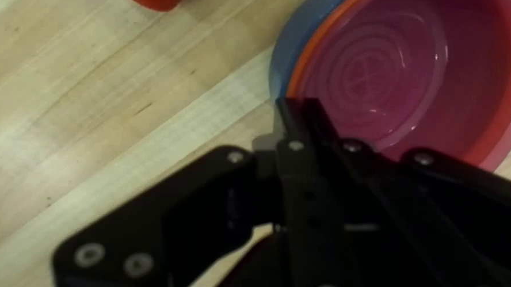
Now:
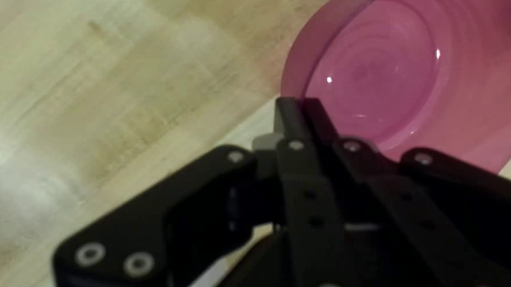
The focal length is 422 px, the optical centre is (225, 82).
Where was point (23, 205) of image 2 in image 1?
out of view
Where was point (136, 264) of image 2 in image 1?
on the gripper
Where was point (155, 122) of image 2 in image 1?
out of view
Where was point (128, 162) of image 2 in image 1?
out of view
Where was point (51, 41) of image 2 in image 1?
out of view
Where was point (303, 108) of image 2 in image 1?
on the gripper
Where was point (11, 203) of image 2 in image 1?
out of view
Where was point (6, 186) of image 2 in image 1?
out of view
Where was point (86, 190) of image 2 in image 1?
out of view
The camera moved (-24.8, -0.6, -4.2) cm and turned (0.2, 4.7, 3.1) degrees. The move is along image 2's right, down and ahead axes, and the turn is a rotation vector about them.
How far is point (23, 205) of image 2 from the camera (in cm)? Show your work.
Match in image 1: out of view, so can't triangulate
Depth ≈ 26.1 cm
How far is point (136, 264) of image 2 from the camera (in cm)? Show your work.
Match in image 1: it moves with the camera, so can't triangulate
Depth ≈ 8.4 cm
